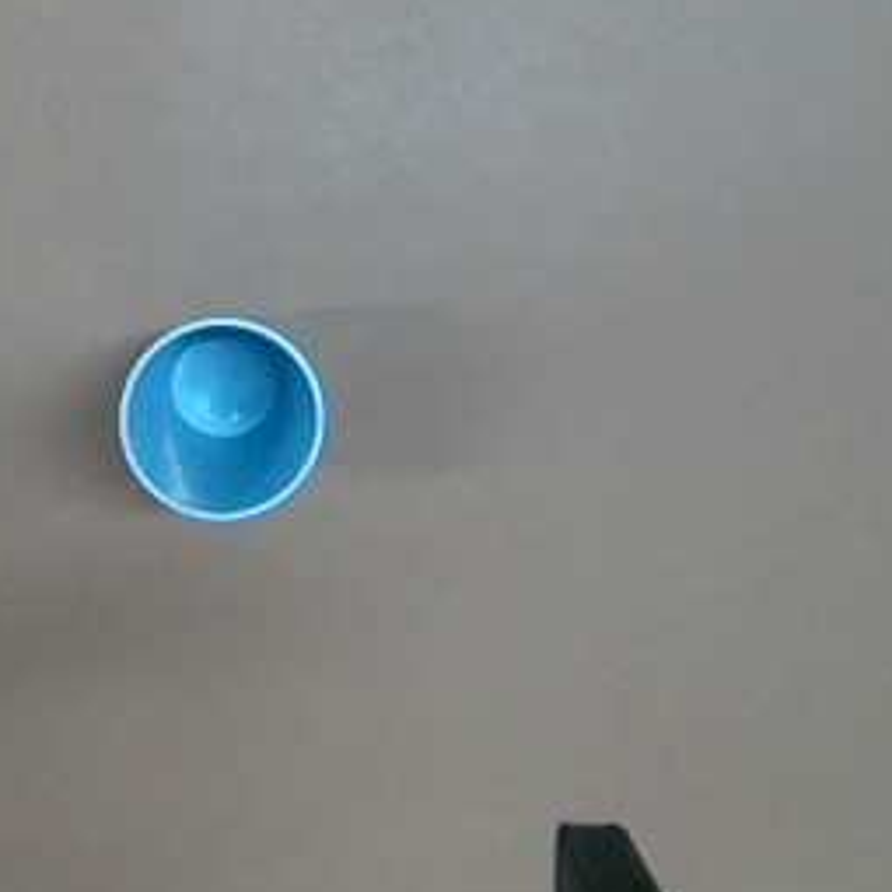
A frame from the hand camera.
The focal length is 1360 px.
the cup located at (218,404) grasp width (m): 0.087
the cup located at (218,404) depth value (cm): 60.5
